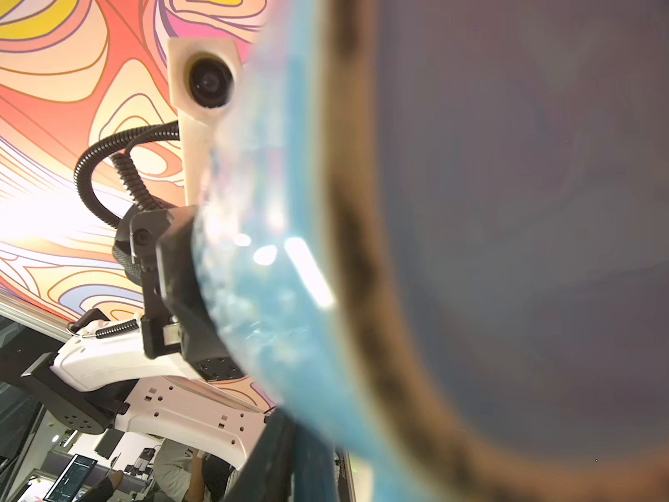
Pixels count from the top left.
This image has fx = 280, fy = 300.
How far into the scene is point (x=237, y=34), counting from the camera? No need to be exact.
Roughly 54 cm from the viewpoint.
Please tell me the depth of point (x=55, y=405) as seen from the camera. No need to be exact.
It's roughly 32 cm from the lens.
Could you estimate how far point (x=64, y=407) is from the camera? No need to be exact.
Approximately 32 cm.
